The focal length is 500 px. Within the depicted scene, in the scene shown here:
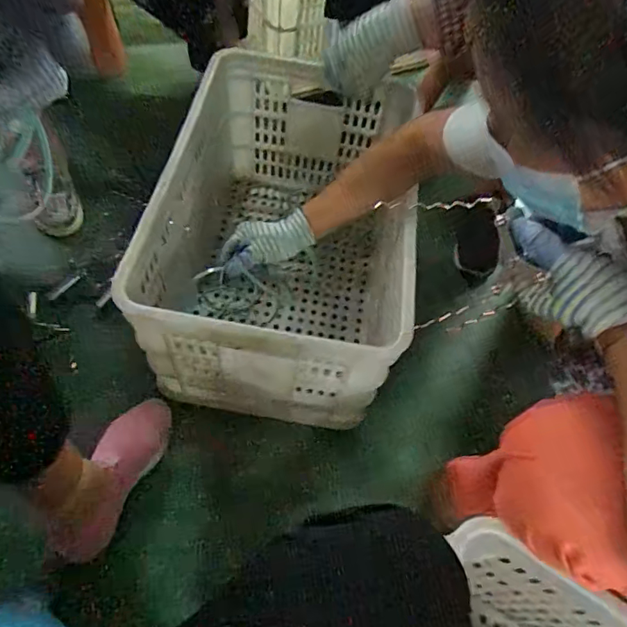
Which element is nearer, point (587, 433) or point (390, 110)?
point (587, 433)

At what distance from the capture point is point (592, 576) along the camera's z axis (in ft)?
1.31

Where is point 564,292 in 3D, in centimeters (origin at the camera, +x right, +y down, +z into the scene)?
(18.9, -1.6, 37.7)

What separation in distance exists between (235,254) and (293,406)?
257mm

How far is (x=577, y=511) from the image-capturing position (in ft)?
1.29

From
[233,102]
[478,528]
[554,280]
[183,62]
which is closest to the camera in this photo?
[554,280]

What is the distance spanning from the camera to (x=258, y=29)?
1.31m

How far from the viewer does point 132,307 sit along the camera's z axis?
1.927 feet

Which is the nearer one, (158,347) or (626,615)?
(626,615)

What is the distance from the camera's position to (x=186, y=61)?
4.631 ft

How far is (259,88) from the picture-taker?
1.02m

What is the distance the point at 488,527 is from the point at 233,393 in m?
0.43

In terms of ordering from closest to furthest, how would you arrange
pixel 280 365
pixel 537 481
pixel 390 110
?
pixel 537 481 → pixel 280 365 → pixel 390 110

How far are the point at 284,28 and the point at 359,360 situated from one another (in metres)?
1.08

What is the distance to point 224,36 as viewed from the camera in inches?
54.38

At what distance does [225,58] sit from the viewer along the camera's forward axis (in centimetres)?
94.1

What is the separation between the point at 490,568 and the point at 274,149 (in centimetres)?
89.5

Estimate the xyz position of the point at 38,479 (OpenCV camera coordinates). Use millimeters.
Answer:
(-327, 197, 594)

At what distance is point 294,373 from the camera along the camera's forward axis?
0.67 meters

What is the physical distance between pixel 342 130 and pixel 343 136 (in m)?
0.02

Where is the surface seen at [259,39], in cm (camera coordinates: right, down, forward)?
(-14.8, -75.0, 136.8)

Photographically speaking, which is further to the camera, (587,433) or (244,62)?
(244,62)

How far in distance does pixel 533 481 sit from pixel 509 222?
226mm
